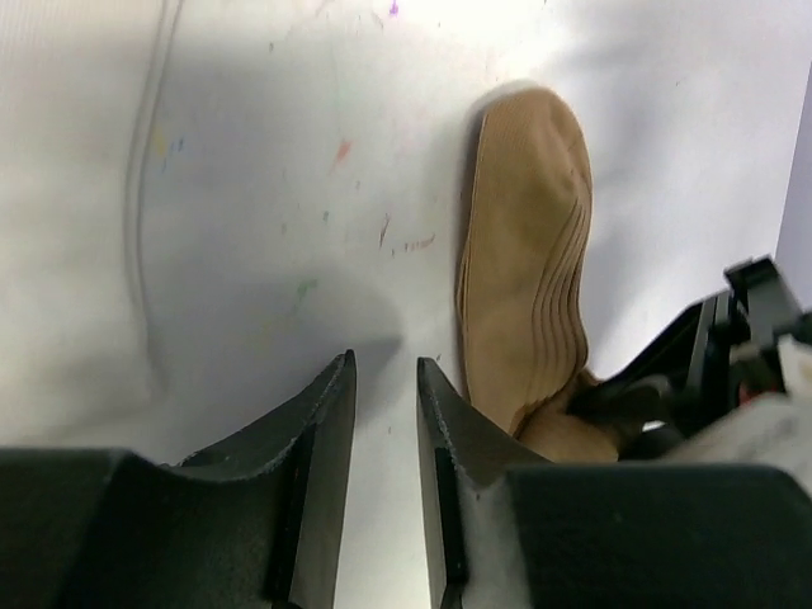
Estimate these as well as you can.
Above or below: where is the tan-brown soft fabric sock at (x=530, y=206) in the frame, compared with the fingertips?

Above.

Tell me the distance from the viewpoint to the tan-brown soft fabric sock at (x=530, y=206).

0.181 meters.

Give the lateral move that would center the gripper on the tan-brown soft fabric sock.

Right by 0.051 meters.

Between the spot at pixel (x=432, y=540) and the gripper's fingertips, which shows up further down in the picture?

The spot at pixel (x=432, y=540).

